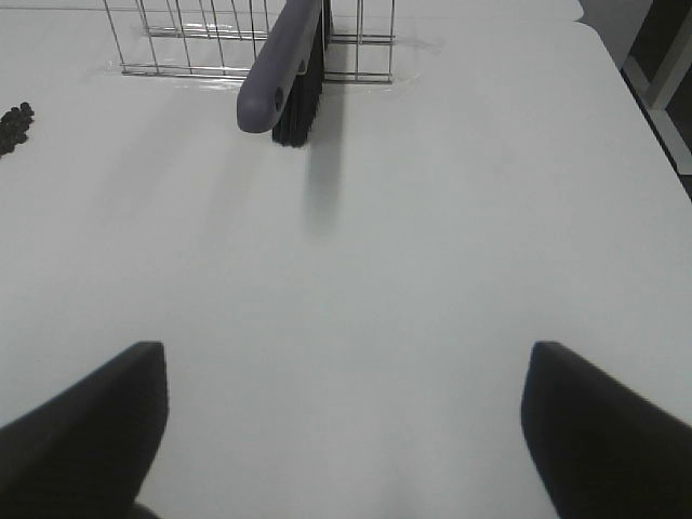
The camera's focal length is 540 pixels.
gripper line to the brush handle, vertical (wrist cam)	up: 5.8 cm
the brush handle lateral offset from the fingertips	left: 3.8 cm
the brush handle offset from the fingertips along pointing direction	32.0 cm
